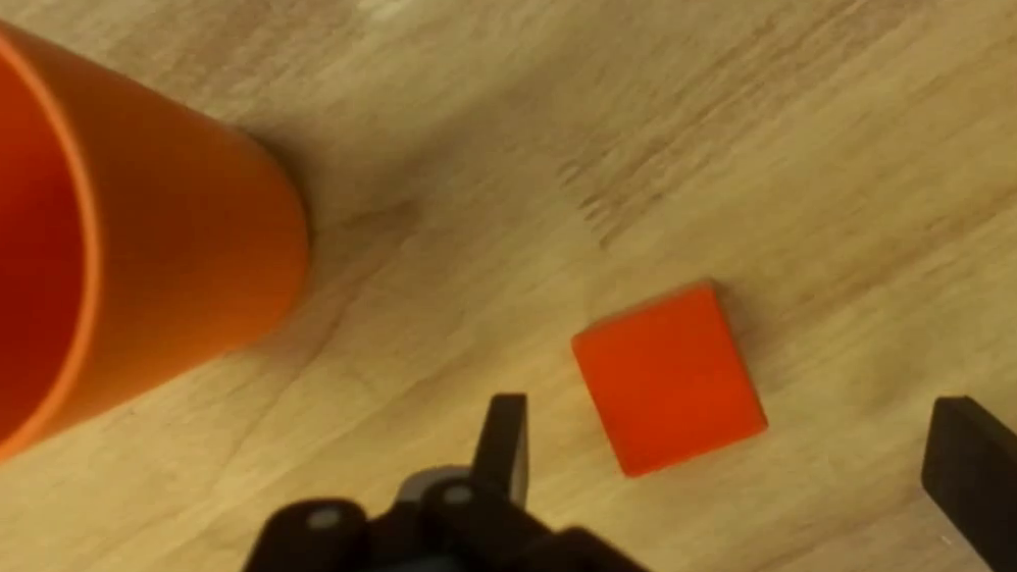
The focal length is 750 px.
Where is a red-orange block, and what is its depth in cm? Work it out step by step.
Location: (667, 379)
Edge pixels: (639, 307), (696, 455)
Size in the image = sqrt((696 - 639)^2 + (455 - 307)^2) = 159 px
True size ≈ 3.3 cm
Depth = focal length * true size / size in the image = 750 * 3.3 / 159 = 15.6 cm
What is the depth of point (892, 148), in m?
0.17
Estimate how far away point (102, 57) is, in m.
0.19
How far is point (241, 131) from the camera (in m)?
0.18
